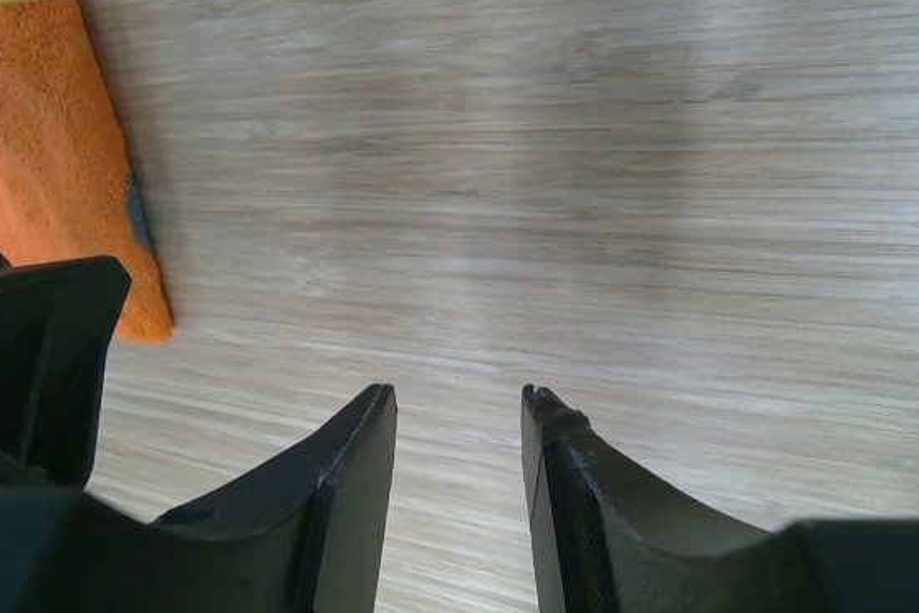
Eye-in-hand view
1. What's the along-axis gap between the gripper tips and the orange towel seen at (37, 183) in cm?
9.0
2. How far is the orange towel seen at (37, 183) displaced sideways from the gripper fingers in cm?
left: 14.1
